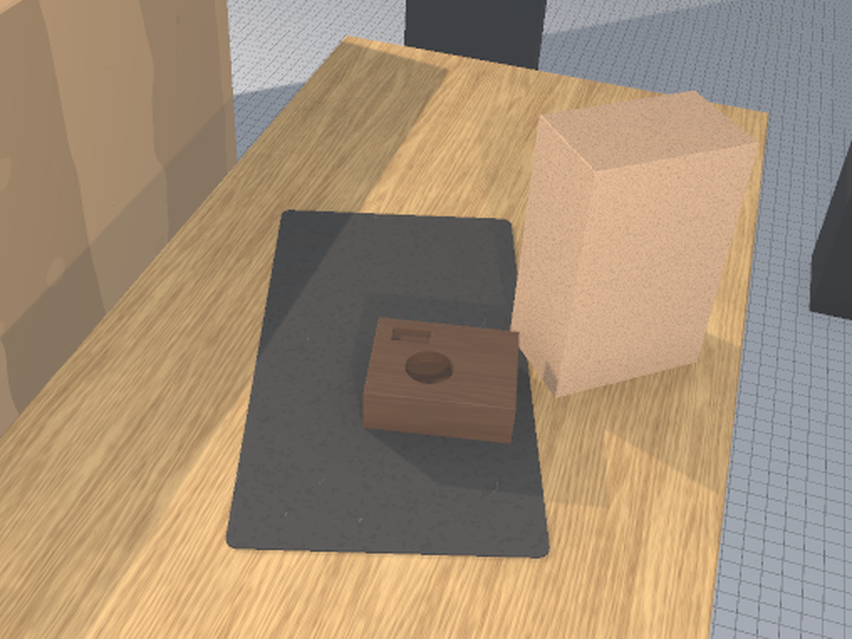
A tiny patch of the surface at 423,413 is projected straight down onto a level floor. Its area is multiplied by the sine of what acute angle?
0 degrees
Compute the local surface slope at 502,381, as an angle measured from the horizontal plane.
0 degrees
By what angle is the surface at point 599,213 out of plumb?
0 degrees
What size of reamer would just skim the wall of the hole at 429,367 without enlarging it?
41 mm
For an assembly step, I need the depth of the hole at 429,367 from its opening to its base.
12 mm
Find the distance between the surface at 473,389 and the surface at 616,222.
180 mm
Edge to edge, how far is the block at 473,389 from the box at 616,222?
14 mm
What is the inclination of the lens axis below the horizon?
39 degrees
